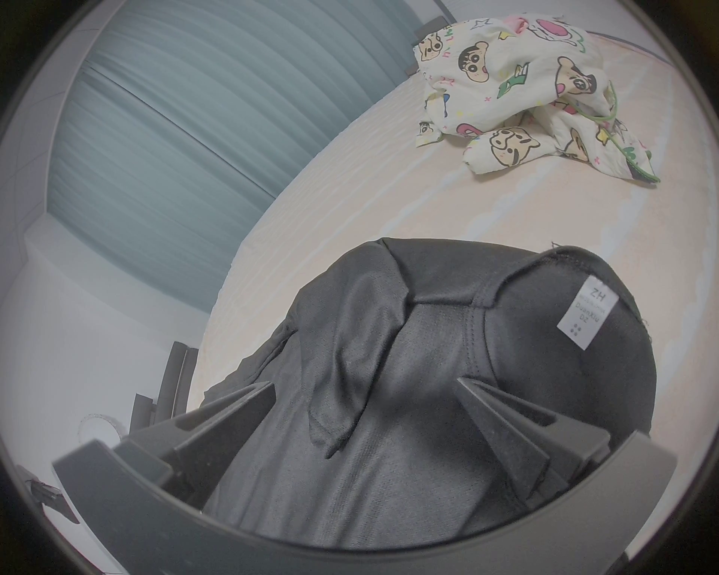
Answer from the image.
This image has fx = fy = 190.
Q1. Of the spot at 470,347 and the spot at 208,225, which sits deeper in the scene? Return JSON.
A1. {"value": "spot at 208,225"}

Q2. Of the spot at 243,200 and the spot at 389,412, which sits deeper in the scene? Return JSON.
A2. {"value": "spot at 243,200"}

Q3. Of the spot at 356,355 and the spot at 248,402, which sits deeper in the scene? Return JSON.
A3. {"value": "spot at 356,355"}

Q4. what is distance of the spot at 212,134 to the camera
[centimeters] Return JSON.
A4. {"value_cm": 88.9}

